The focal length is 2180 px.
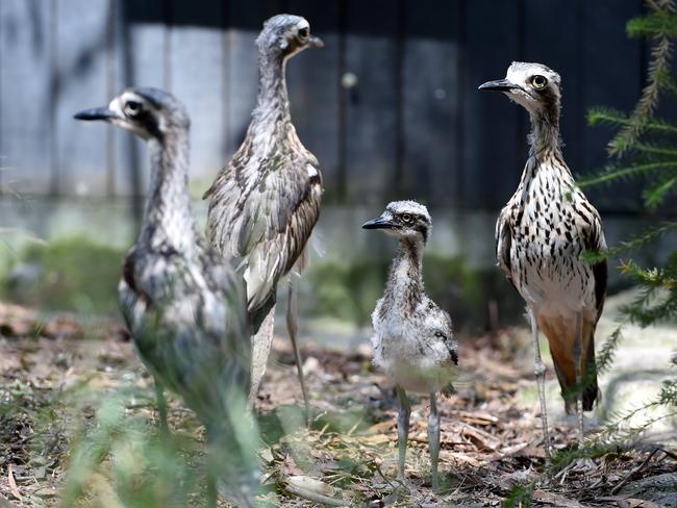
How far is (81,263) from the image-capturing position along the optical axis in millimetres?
14484

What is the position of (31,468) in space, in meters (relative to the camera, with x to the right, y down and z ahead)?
(-1.18, 0.82, 8.37)

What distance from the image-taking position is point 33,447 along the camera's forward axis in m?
8.64

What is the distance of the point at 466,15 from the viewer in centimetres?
1464

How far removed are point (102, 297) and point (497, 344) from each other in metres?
2.63

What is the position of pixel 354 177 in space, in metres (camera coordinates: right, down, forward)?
(0.11, -0.51, 14.63)

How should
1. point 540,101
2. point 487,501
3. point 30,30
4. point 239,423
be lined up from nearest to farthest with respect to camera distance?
point 239,423
point 487,501
point 540,101
point 30,30

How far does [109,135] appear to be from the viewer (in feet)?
47.0

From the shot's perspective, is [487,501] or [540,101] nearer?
[487,501]

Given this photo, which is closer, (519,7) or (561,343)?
(561,343)

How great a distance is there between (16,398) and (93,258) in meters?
4.79

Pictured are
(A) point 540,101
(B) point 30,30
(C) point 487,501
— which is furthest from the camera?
(B) point 30,30

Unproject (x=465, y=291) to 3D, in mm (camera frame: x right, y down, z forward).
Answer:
(865, 260, 14914)

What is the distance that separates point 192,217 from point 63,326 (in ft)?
23.4

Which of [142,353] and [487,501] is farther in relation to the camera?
[487,501]

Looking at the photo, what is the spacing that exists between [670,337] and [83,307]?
6.06 metres

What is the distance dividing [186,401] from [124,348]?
6.37m

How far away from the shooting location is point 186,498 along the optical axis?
23.4 feet

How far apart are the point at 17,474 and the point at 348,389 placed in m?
4.09

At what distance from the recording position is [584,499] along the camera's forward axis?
8.19m

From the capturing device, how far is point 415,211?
903cm

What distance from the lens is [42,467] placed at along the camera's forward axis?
8.34 metres

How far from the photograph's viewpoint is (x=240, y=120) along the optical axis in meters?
14.5
